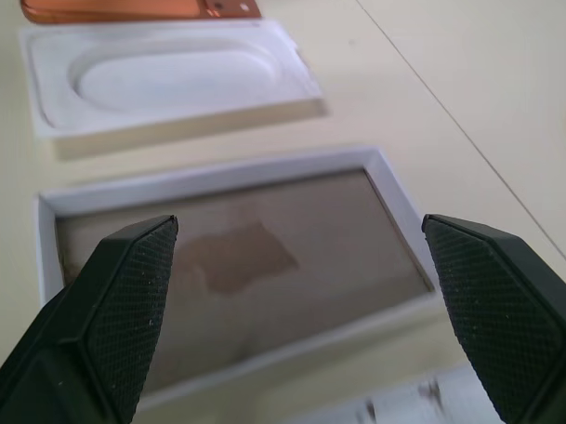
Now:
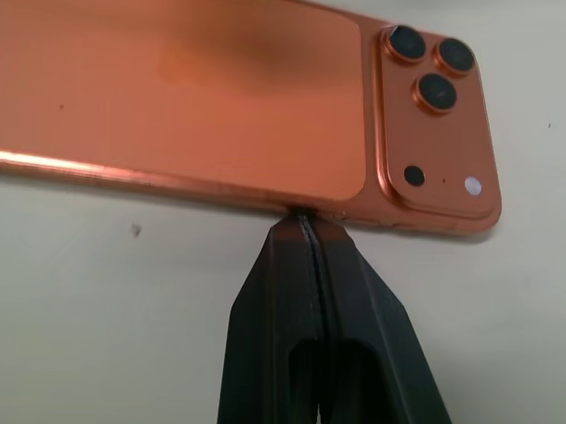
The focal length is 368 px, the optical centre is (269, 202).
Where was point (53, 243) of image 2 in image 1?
[79, 43]
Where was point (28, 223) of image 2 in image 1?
[68, 38]
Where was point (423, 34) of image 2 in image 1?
out of view
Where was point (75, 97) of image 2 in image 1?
out of view
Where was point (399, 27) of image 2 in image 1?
out of view
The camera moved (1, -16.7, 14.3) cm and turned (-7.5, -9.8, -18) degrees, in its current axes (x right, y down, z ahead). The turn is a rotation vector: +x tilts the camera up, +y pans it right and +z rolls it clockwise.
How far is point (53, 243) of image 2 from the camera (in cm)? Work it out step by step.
In image 1: (79, 43)
Lens distortion: small
Corrected for the turn = (79, 43) rotated by (7.5, 9.8, 18) degrees = (206, -49)
Disparity in y = -49 - 243 = -292 px
Pixels from centre = -49 - 202 = -251 px
Depth = (focal length × move down - pixels from centre × move ahead) / disparity = (368 × (-16.7) - (-251) × 14.3) / (-292) = (-6145.6 - (-3589.3)) / (-292) = -2556.3 / (-292) = 8.8 cm
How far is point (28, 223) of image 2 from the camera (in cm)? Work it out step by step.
In image 1: (68, 38)
Lens distortion: small
Corrected for the turn = (68, 38) rotated by (7.5, 9.8, 18) degrees = (197, -57)
Disparity in y = -57 - 223 = -280 px
Pixels from centre = -57 - 202 = -259 px
Depth = (focal length × move down - pixels from centre × move ahead) / disparity = (368 × (-16.7) - (-259) × 14.3) / (-280) = (-6145.6 - (-3703.7)) / (-280) = -2441.9 / (-280) = 8.7 cm
